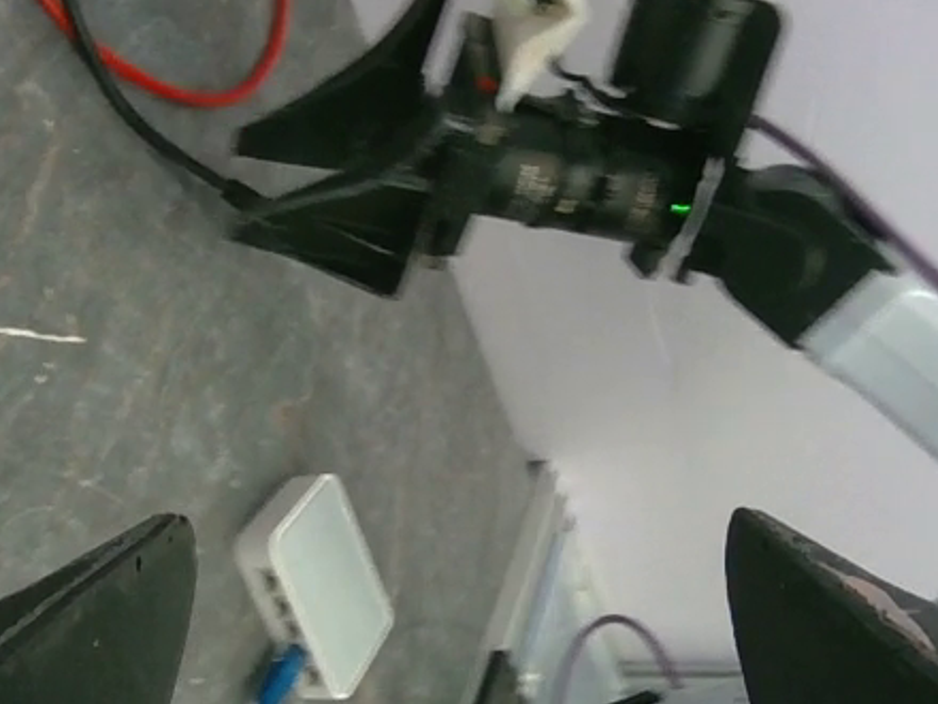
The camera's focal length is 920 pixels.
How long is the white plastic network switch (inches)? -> 4.4 inches
